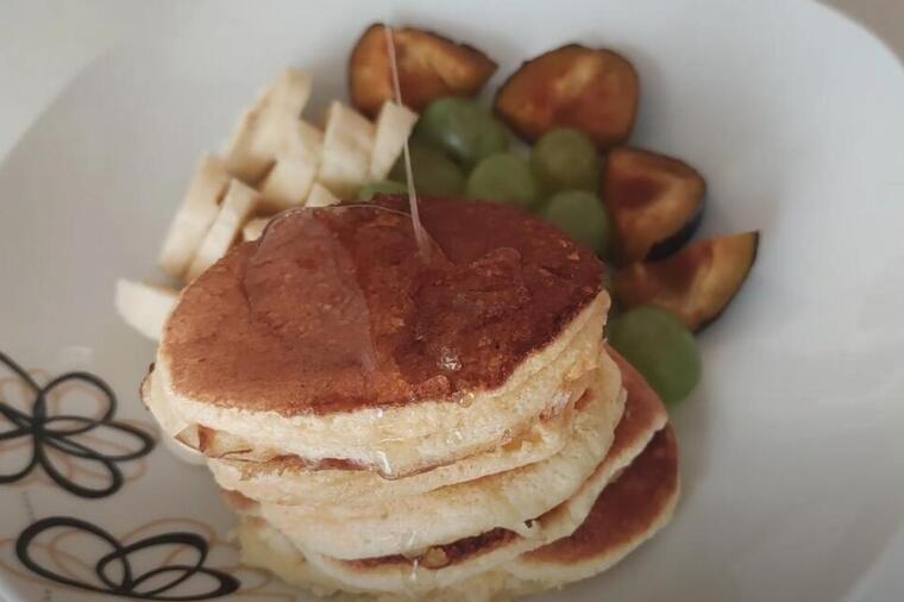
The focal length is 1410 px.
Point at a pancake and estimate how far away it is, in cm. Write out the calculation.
Pixel: (381, 338)
Edges: (152, 374), (606, 306)
Size in pixels = √((606 - 152)² + (374 - 306)²) = 459 px
Actual size ≈ 8.2 cm
Distance from the camera = focal length · actual size / size in pixels = 1410 · 8.2 / 459 = 25.2 cm
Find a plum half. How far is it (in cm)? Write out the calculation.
Pixel: (415, 69)
Edges: (349, 70), (496, 66)
Size in pixels = √((496 - 349)² + (70 - 66)²) = 147 px
Actual size ≈ 3.8 cm
Distance from the camera = focal length · actual size / size in pixels = 1410 · 3.8 / 147 = 36.4 cm
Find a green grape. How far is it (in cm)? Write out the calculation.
Pixel: (658, 350)
Edges: (625, 313), (692, 389)
Size in pixels = √((692 - 625)² + (389 - 313)²) = 101 px
Actual size ≈ 2.2 cm
Distance from the camera = focal length · actual size / size in pixels = 1410 · 2.2 / 101 = 30.7 cm
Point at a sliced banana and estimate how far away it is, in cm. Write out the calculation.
Pixel: (194, 215)
Edges: (169, 274), (219, 158)
Size in pixels = √((219 - 169)² + (274 - 158)²) = 126 px
Actual size ≈ 3.0 cm
Distance from the camera = focal length · actual size / size in pixels = 1410 · 3.0 / 126 = 33.6 cm
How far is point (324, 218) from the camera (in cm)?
28.1
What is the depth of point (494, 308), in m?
0.25
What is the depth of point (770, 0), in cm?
33.1
